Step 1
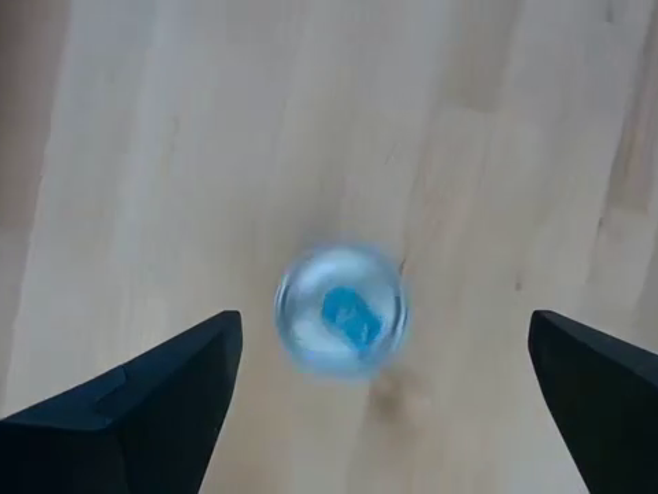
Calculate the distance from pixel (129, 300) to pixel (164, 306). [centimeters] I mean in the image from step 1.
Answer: 2.3
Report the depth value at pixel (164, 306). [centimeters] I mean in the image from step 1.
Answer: 29.2
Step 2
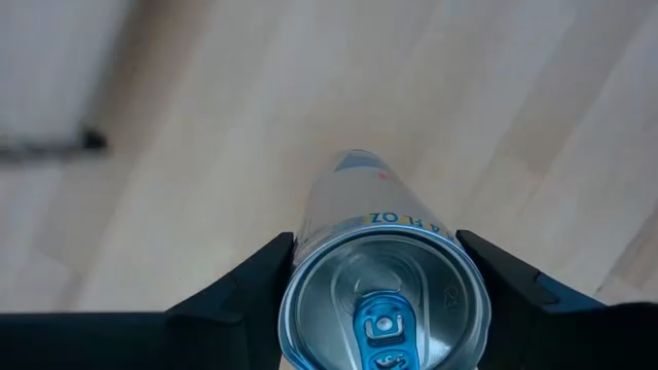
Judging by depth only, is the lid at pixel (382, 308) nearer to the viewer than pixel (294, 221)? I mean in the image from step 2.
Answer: yes
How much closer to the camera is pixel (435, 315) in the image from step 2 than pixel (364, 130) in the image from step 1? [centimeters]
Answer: 21.1
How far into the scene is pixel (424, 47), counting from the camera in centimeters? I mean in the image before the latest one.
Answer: 29.5
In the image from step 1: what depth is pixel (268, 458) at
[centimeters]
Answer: 30.8
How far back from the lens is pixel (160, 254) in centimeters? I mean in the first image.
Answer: 28.9
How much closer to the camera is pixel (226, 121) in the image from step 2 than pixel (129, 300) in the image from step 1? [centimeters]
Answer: 4.5
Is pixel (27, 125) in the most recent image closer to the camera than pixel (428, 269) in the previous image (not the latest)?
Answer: yes
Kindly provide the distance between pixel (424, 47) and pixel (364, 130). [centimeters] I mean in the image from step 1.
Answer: 6.8
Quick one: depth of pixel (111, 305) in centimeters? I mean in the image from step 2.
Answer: 26.6
